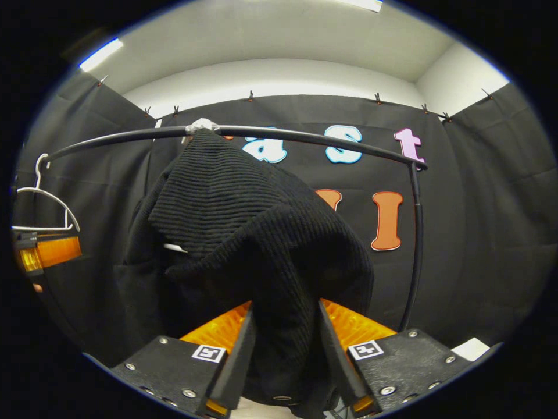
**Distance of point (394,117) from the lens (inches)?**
Approximately 36.4 inches.

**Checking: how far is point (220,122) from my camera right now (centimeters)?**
Approximately 105.9 centimeters.

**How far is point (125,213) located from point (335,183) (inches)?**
Approximately 46.3 inches.

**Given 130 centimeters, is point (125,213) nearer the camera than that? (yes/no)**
Yes.

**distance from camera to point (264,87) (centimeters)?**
Approximately 113.5 centimeters.

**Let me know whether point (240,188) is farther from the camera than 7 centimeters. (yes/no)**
Yes.

